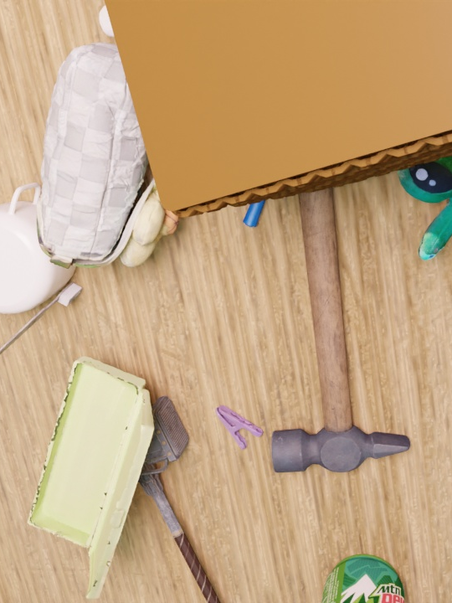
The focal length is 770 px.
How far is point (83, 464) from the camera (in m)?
0.668
